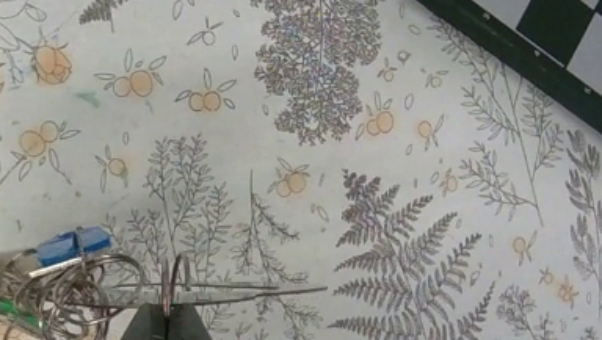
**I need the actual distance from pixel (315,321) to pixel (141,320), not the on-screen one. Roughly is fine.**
About 24 cm apart.

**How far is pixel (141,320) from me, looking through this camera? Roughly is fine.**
I'd say 13 cm.

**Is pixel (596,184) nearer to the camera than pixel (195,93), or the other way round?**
The nearer one is pixel (195,93).

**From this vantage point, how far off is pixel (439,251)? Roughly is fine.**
Looks like 39 cm.

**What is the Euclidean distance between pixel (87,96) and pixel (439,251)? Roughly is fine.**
Roughly 21 cm.

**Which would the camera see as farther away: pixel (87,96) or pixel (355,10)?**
Pixel (355,10), I'd say.

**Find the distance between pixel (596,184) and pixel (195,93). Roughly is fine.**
That's roughly 24 cm.

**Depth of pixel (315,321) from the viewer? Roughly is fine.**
Close to 36 cm.

